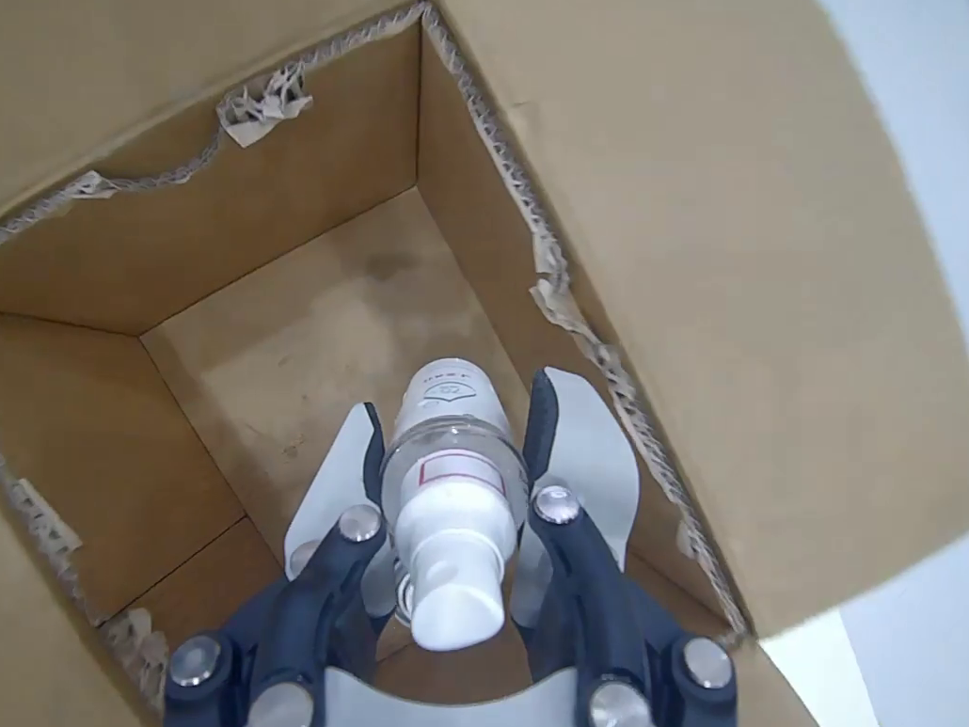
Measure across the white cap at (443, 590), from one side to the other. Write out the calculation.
True size ~ 1.4 cm
Edges: (413, 590), (500, 590)
Apparent size = 500 - 413 = 87 px
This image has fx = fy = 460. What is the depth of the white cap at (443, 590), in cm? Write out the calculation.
Depth = focal length * true size / apparent size = 460 * 1.4 / 87 = 7.4 cm
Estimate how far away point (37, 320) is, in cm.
22.0
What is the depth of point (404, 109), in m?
0.230
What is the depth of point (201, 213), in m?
0.220
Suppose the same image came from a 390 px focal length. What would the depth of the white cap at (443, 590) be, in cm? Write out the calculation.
Depth = focal length * true size / apparent size = 390 * 1.4 / 87 = 6.3 cm
